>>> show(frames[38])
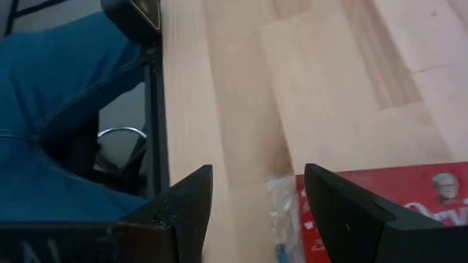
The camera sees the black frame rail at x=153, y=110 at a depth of 7.9 inches.
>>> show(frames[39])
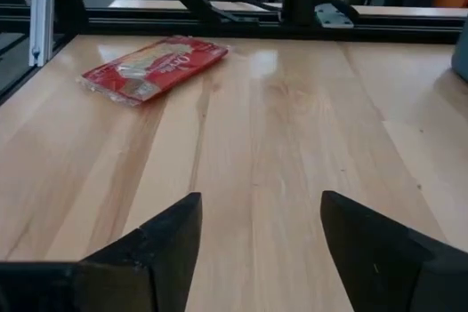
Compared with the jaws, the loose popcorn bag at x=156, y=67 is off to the left.
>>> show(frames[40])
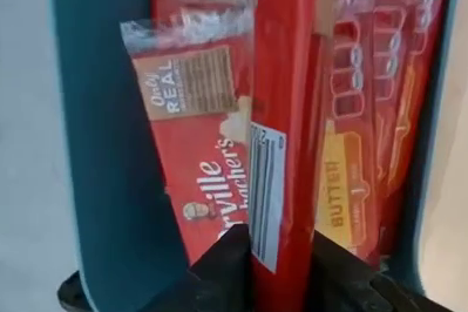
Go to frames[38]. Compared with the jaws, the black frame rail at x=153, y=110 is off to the left.
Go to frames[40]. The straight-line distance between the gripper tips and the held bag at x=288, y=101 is 2.0 inches.
